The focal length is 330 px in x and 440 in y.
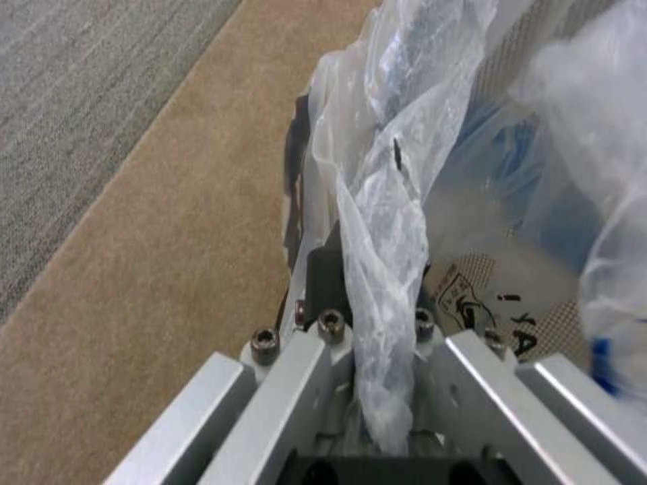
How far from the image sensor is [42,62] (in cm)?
52.6

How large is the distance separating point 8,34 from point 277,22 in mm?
452

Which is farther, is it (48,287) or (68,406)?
(48,287)

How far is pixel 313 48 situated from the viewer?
2.055 ft

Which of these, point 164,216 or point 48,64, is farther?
point 48,64

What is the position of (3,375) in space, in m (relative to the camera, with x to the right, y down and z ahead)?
(-0.330, 0.101, 0.332)

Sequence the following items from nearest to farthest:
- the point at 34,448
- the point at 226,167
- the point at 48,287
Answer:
the point at 34,448 < the point at 48,287 < the point at 226,167

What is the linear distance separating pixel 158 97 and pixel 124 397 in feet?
1.168

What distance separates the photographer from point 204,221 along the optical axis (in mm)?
438

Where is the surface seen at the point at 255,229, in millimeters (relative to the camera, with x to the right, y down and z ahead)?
(-94, -15, 442)

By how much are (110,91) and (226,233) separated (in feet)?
0.941

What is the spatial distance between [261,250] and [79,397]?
0.227 m

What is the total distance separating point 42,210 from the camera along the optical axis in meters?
0.419

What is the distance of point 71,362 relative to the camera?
346 millimetres

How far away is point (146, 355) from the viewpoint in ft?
1.177

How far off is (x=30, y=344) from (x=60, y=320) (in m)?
0.030

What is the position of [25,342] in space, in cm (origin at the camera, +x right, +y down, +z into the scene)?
(-32.3, 7.9, 34.8)

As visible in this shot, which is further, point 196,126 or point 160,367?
point 196,126

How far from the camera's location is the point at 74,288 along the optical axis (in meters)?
0.378

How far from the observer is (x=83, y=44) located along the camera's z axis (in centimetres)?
55.4

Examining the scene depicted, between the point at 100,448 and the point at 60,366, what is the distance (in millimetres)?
84

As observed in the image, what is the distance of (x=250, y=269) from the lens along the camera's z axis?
16.42 inches

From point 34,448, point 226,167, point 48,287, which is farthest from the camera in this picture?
point 226,167
